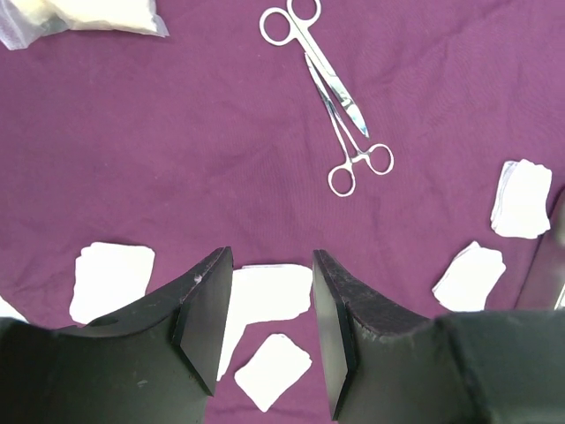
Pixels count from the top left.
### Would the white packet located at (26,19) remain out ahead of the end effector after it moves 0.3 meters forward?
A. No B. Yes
A

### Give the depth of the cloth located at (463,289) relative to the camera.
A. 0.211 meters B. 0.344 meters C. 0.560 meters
B

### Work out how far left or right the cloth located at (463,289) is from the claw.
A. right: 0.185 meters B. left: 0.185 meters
A

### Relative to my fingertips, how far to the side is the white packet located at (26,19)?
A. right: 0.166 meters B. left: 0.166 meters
B

